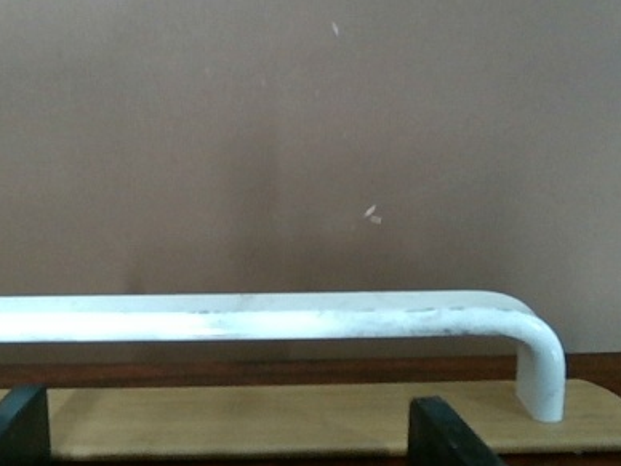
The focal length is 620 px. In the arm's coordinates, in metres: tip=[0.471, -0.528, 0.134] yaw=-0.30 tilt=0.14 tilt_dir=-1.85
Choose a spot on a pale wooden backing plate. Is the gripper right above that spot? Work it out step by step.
Pale wooden backing plate: pixel (224, 421)
Spot straight below the gripper: (235, 419)
Offset right in the picture ≈ -0.004 m
Offset up in the picture ≈ -0.011 m
Picture right, in the arm's axes = (cos(yaw), sin(yaw)) = (cos(-0.30), sin(-0.30)) = (0.955, -0.296)
Picture up, in the arm's axes = (-sin(yaw), cos(yaw)) = (0.296, 0.955)
Move = offset right × picture right + offset up × picture up = -0.004 × (0.955, -0.296) + (-0.011) × (0.296, 0.955) = (-0.007, -0.009) m
New position = tip + move = (0.471, -0.528) + (-0.007, -0.009) = (0.464, -0.537) m
Distance to move = √((-0.007)² + (-0.009)²) = 0.011 m
Lined up (within 0.02 m)? 0.011 < 0.02, so yes
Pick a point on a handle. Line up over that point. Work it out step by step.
Handle: pixel (448, 313)
Spot straight below the gripper: (235, 419)
Offset right in the picture ≈ 0.060 m
Offset up in the picture ≈ 0.022 m
Picture right, in the arm's axes = (cos(yaw), sin(yaw)) = (cos(-0.30), sin(-0.30)) = (0.955, -0.296)
Picture up, in the arm's axes = (-sin(yaw), cos(yaw)) = (0.296, 0.955)
Move = offset right × picture right + offset up × picture up = 0.060 × (0.955, -0.296) + 0.022 × (0.296, 0.955) = (0.064, 0.003) m
New position = tip + move = (0.471, -0.528) + (0.064, 0.003) = (0.535, -0.525) m
Distance to move = √(0.064² + 0.003²) = 0.064 m
Already lined up (within 0.02 m)? 0.064 ≥ 0.02, so no
